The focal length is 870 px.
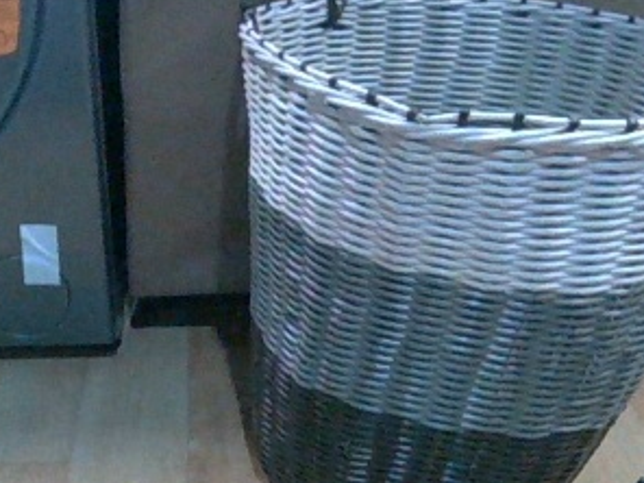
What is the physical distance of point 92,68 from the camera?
839mm

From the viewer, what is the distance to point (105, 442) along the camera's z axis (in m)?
0.876

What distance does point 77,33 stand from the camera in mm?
808

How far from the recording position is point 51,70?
81.9 cm

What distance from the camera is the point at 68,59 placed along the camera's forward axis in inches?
32.20

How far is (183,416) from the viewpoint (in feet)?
3.015
